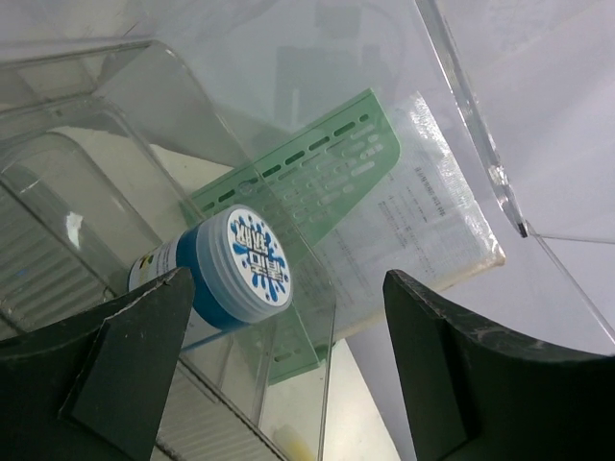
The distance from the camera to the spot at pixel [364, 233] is 18.9 inches.
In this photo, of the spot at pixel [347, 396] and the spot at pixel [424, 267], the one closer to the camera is the spot at pixel [424, 267].
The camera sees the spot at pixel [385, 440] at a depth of 29.2 inches.
